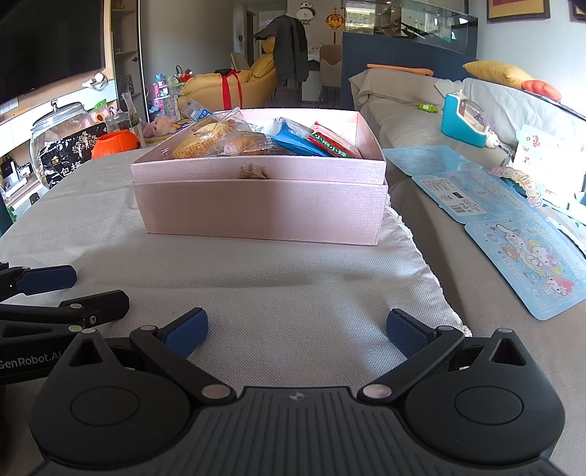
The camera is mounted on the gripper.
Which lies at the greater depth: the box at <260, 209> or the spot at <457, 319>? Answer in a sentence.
That would be the box at <260, 209>.
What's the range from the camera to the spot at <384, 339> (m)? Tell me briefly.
0.139m from the camera.
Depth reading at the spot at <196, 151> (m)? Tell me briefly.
Looks like 0.218m.
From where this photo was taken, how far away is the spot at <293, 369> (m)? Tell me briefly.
About 0.127m from the camera.
